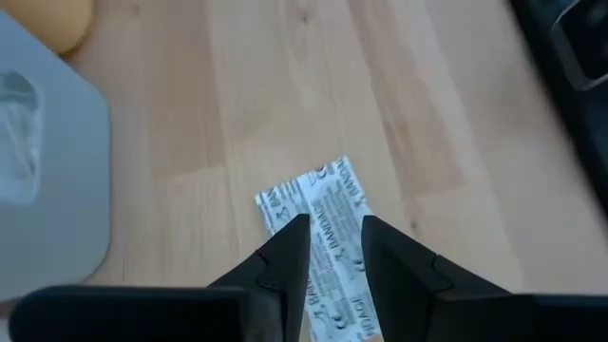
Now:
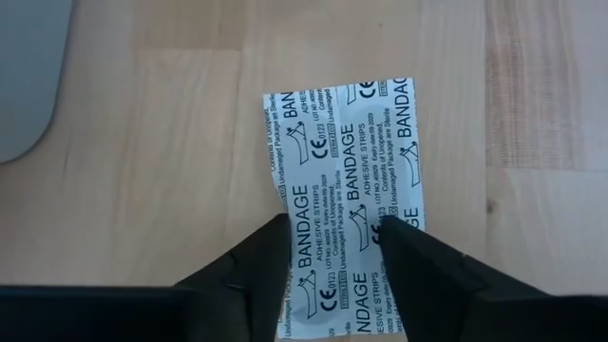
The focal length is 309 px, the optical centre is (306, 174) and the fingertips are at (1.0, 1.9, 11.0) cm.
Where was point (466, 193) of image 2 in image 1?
[396, 220]
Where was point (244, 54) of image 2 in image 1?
[228, 168]
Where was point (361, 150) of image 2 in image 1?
[330, 213]
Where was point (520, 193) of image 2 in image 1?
[428, 210]
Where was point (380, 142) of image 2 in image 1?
[340, 204]
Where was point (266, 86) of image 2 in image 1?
[249, 187]
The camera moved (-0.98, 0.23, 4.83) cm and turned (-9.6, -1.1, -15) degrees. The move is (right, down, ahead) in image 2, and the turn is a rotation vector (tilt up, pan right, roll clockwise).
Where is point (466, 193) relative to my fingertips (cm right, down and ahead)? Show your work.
In image 1: (396, 220)
Lens distortion: small
With the camera's turn undone = (396, 220) rotated by (9.6, 1.1, 15) degrees = (393, 191)
Shift in x = 393 − 466 = -73 px
Pixels from centre = 393 − 306 = 87 px
Depth = (focal length × move right − pixels from centre × move ahead) ÷ shift = (309 × (-0.98) − 87 × 4.83) ÷ (-73) = (-302.82 − 420.21) ÷ (-73) = -723.03 ÷ (-73) = 9.9 cm
Right of the camera = (x − centre x) × depth ÷ focal length = (466 − 306) × 9.9 ÷ 309 = 5.1 cm
Down from the camera = (y − centre y) × depth ÷ focal length = (193 − 174) × 9.9 ÷ 309 = 0.6 cm
Offset = (right, down, depth) − fingertips = (5.1, 0.6, 9.9) − (1.0, 1.9, 11.0) = (4.1, -1.3, -1.1) cm
Between the fingers? maybe
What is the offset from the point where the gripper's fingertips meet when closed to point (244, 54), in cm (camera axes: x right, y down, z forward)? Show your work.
In image 1: (228, 168)
Lens distortion: small
With the camera's turn undone = (228, 168) rotated by (9.6, 1.1, 15) degrees = (244, 96)
Shift in y = 96 − 54 = 42 px
Pixels from centre = 96 − 174 = -78 px
Depth = (focal length × move down − pixels from centre × move ahead) ÷ shift = (309 × 0.23 − (-78) × 4.83) ÷ 42 = (71.07 − (-376.74)) ÷ 42 = 447.81 ÷ 42 = 10.7 cm
Right of the camera = (x − centre x) × depth ÷ focal length = (244 − 306) × 10.7 ÷ 309 = -2.1 cm
Down from the camera = (y − centre y) × depth ÷ focal length = (54 − 174) × 10.7 ÷ 309 = -4.2 cm
Offset = (right, down, depth) − fingertips = (-2.1, -4.2, 10.7) − (1.0, 1.9, 11.0) = (-3.1, -6.1, -0.3) cm
Between the fingers? no
